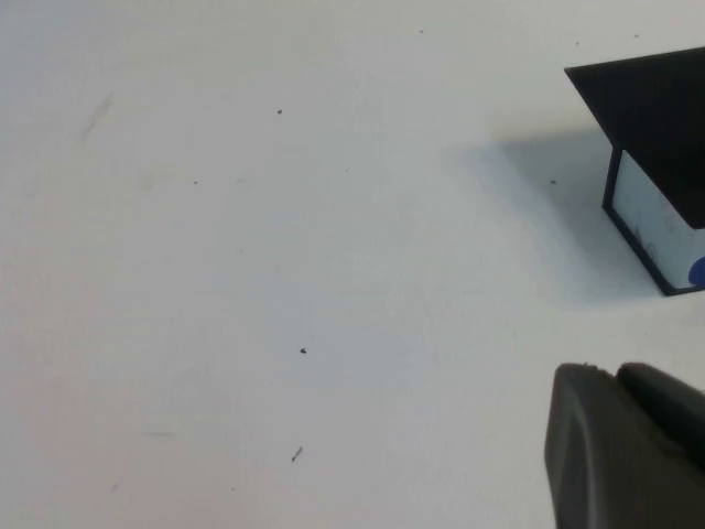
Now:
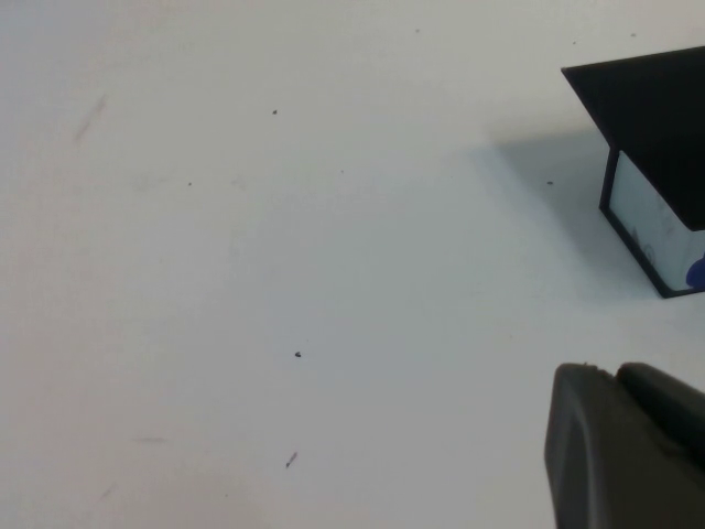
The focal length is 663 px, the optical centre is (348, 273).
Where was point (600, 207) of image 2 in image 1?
[603, 206]
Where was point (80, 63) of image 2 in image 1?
[86, 62]
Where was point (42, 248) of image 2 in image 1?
[48, 245]
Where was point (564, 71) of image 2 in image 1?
[567, 71]
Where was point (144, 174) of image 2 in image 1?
[149, 172]
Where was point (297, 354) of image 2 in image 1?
[302, 350]
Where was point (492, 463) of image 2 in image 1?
[495, 459]
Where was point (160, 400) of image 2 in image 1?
[165, 396]
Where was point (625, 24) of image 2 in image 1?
[628, 25]
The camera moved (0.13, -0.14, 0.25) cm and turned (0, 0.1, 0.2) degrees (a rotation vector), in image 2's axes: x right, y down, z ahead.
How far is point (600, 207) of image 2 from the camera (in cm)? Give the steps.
Same point in image 1: (603, 206)
Lens distortion: small
Corrected for the turn = (603, 206) rotated by (0, -0.1, -0.2) degrees = (601, 205)
Parallax in y = 205 − 207 = -2 px, too small to triangulate
Estimated depth ≈ 36.5 cm
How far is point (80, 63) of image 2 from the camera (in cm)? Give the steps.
Same point in image 1: (86, 62)
Lens distortion: small
Corrected for the turn = (86, 62) rotated by (0, -0.1, -0.2) degrees = (84, 63)
Parallax in x = 84 − 80 = 4 px, too small to triangulate
Estimated depth ≈ 59.2 cm
